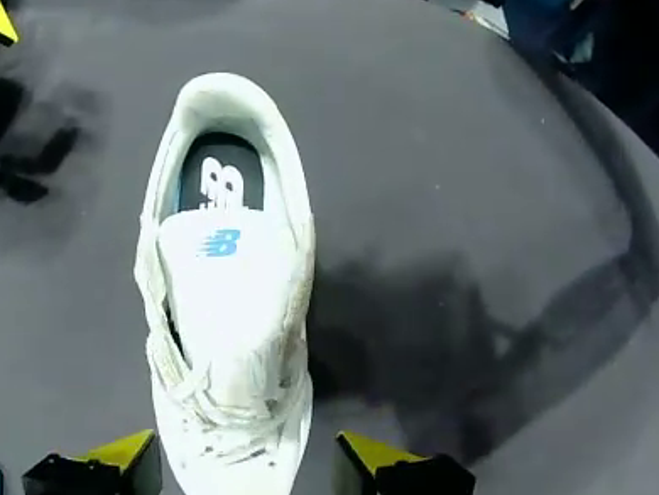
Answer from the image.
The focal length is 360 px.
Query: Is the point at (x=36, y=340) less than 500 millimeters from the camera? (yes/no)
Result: yes
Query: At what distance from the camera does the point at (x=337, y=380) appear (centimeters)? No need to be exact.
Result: 26 centimeters
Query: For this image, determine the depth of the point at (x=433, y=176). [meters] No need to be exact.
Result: 0.30 meters
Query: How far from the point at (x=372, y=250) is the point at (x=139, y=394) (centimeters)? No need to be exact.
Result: 21 centimeters
